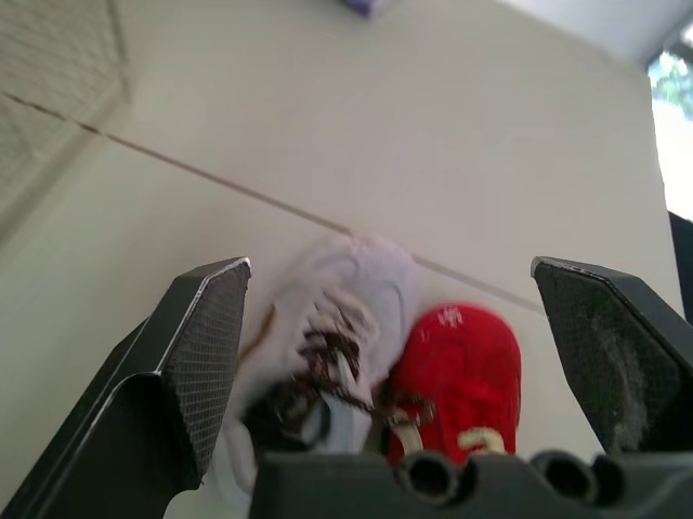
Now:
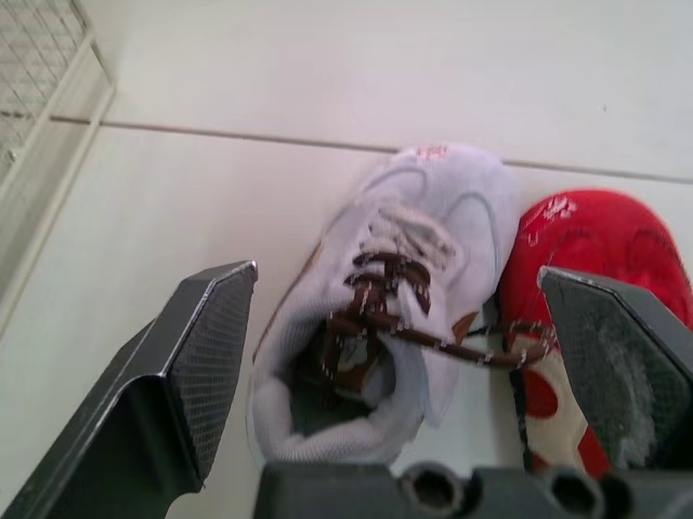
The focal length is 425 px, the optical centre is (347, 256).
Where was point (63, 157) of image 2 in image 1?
[67, 157]
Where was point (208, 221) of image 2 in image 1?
[177, 247]
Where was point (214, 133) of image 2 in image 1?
[202, 174]
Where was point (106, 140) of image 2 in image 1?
[109, 152]
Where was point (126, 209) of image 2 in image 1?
[110, 218]
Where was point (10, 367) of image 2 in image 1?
out of view
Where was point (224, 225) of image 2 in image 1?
[189, 255]
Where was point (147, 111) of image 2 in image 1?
[151, 138]
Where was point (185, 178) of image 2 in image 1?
[168, 206]
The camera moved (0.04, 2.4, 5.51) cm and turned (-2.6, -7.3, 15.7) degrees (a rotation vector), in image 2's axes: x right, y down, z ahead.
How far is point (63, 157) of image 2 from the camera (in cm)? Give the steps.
Match in image 1: (67, 157)
Lens distortion: small
With the camera's turn undone = (67, 157) rotated by (2.6, 7.3, -15.7) degrees = (120, 212)
Parallax in x = 120 - 63 = 57 px
Pixels from centre = 120 - 347 = -227 px
Depth = (focal length * move right - pixels from centre * move ahead) / parallax = (425 * 0.04 - (-227) * 5.51) / 57 = (17 - (-1250.77)) / 57 = 1267.77 / 57 = 22.2 cm
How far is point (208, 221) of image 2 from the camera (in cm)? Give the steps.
Match in image 1: (177, 247)
Lens distortion: small
With the camera's turn undone = (177, 247) rotated by (2.6, 7.3, -15.7) degrees = (238, 266)
Parallax in y = 266 - 221 = 45 px
Pixels from centre = 266 - 256 = 10 px
Depth = (focal length * move down - pixels from centre * move ahead) / parallax = (425 * 2.4 - 10 * 5.51) / 45 = (1020 - 55.1) / 45 = 964.9 / 45 = 21.4 cm
